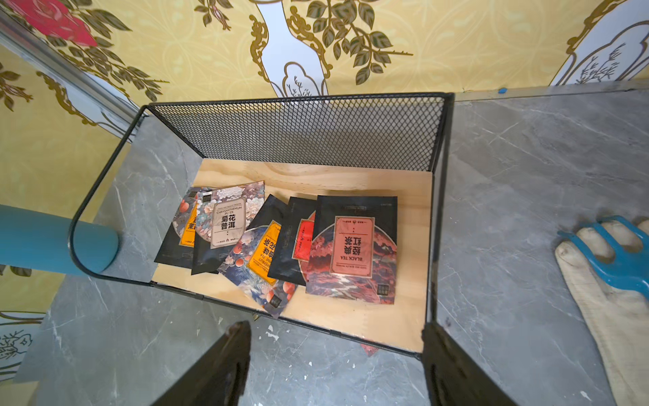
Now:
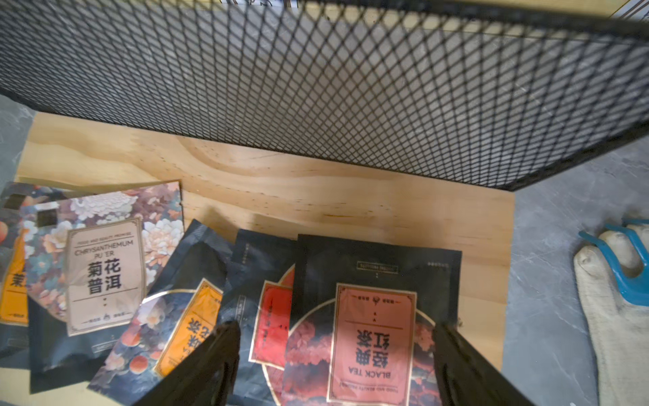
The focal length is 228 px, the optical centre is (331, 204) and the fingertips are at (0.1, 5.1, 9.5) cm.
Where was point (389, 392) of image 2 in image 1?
[362, 268]
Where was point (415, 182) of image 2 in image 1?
[378, 171]
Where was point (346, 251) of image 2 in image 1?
[339, 201]
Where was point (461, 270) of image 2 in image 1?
[398, 206]
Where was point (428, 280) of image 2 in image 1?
[381, 212]
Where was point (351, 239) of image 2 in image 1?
[342, 196]
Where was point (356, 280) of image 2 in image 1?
[344, 214]
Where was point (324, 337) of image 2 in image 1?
[329, 242]
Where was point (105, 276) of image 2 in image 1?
[228, 222]
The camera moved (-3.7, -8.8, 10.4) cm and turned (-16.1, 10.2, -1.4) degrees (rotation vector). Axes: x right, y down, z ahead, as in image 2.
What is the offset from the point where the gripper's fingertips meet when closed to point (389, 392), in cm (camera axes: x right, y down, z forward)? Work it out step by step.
Same point in image 1: (362, 268)
Lens distortion: small
Corrected for the turn = (362, 268) rotated by (16.1, -10.2, 1.4) degrees = (320, 202)
Parallax in y = 202 - 392 = -190 px
Pixels from centre = 202 - 204 = -2 px
Depth = (focal length * move down - pixels from centre * move ahead) / parallax = (228 * (-8.8) - (-2) * 10.4) / (-190) = (-2006.4 - (-20.8)) / (-190) = -1985.6 / (-190) = 10.5 cm
Right of the camera: about 2.7 cm
Down from the camera: about 8.1 cm
Offset = (right, down, depth) - fingertips = (2.7, 8.1, 10.5) - (0.1, 5.1, 9.5) = (2.6, 3.0, 1.0) cm
Would the fingertips close on that exact spot? no
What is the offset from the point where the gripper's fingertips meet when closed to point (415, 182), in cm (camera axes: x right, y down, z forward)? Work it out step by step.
Same point in image 1: (378, 171)
Lens distortion: small
Corrected for the turn = (378, 171) rotated by (16.1, -10.2, 1.4) degrees = (340, 103)
Parallax in y = 103 - 182 = -79 px
Pixels from centre = 103 - 204 = -101 px
Depth = (focal length * move down - pixels from centre * move ahead) / parallax = (228 * (-8.8) - (-101) * 10.4) / (-79) = (-2006.4 - (-1050.4)) / (-79) = -956 / (-79) = 12.1 cm
Right of the camera = (x - centre x) * depth / focal length = (415 - 331) * 12.1 / 228 = 4.5 cm
Down from the camera = (y - centre y) * depth / focal length = (182 - 204) * 12.1 / 228 = -1.2 cm
Offset = (right, down, depth) - fingertips = (4.5, -1.2, 12.1) - (0.1, 5.1, 9.5) = (4.4, -6.3, 2.6) cm
Would the fingertips close on that exact spot? no
